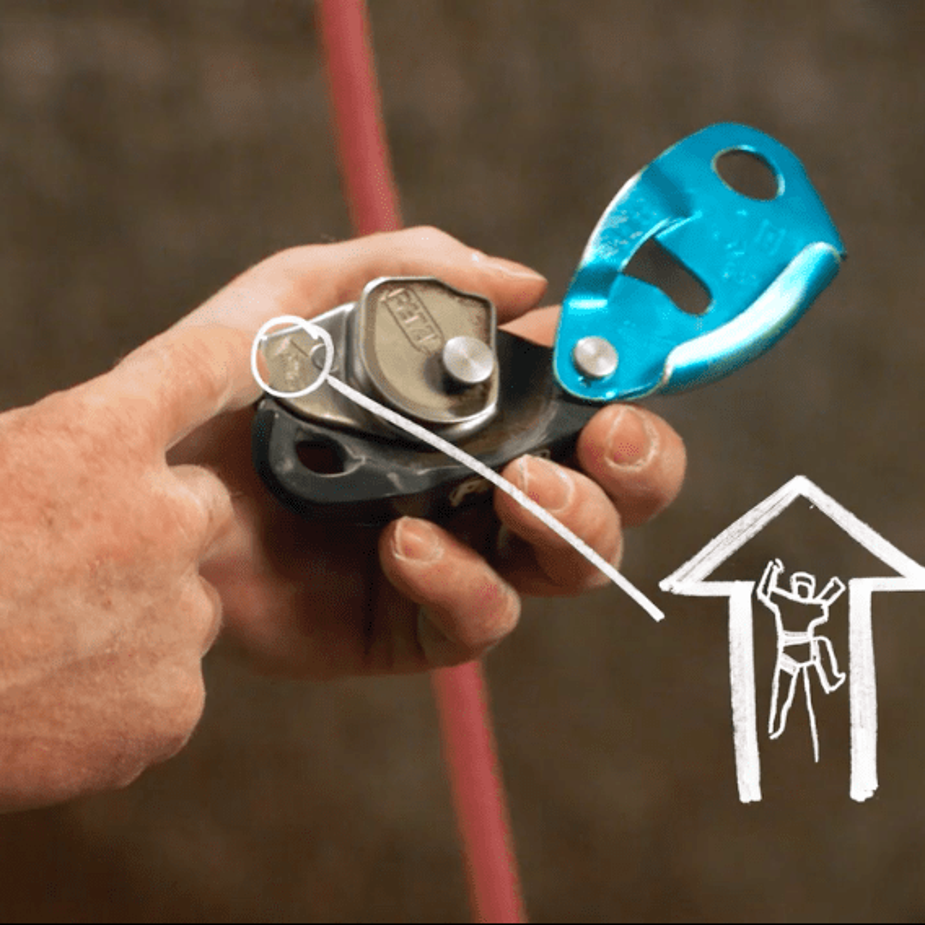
The belay device at (588,360) is at a depth of 33.5 cm.
From where the picture was taken, point (912,192) is about 49.2 cm away.
In camera coordinates, point (450,357) has a depth of 32.5 cm.
Of point (909,676) and point (512,440), the more remote from the camera is point (909,676).
The vector from the belay device at (588,360) to point (450,357) has a length of 3.6 cm.
The estimated distance from point (909,676) to point (912,192) is 17.0 cm.
